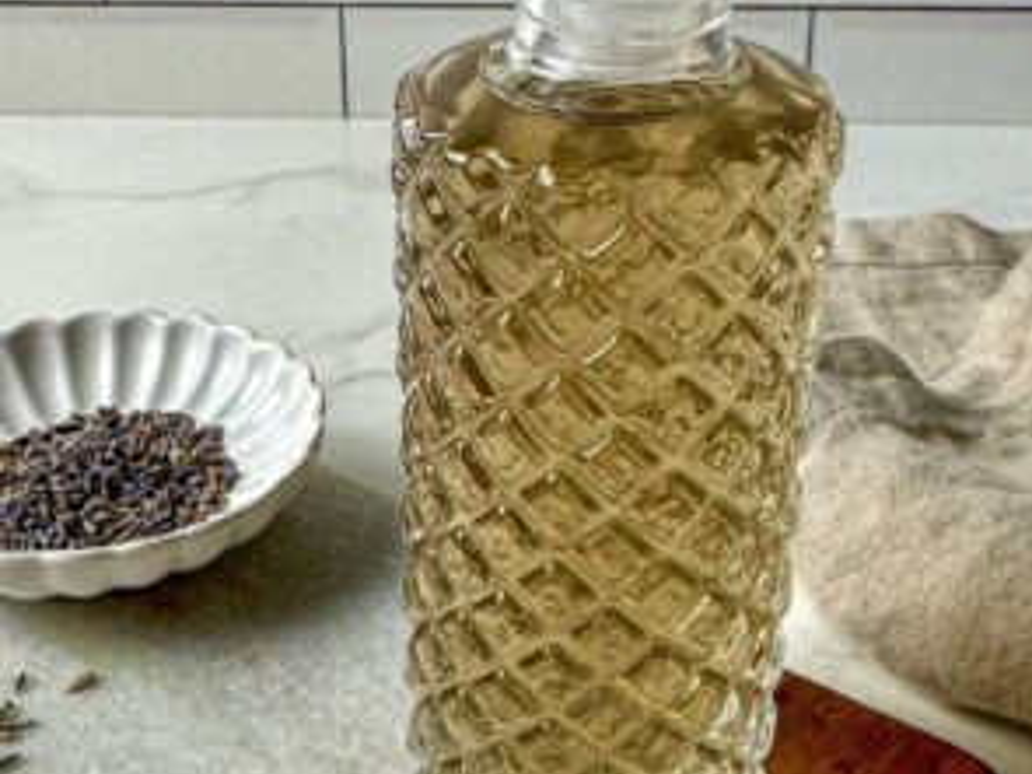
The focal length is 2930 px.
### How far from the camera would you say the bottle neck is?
20.5 inches.

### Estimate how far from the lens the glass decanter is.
21.0 inches.

